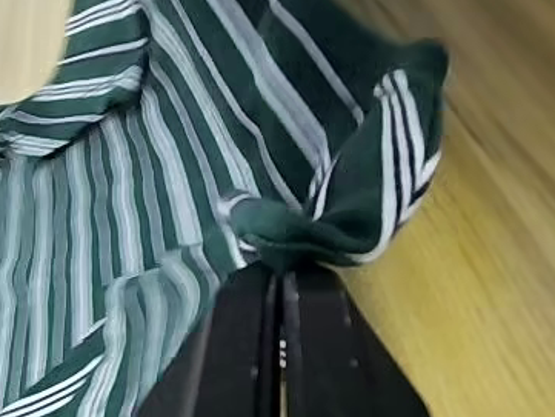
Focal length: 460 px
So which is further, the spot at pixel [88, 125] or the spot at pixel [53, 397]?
The spot at pixel [88, 125]

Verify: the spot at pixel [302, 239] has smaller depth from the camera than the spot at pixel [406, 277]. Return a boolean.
True

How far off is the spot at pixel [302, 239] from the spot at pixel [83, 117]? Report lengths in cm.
24.2cm

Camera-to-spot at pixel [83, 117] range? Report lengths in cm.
28.4cm

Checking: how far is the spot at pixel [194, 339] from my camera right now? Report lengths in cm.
6.8cm

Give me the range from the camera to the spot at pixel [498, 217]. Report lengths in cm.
14.4cm

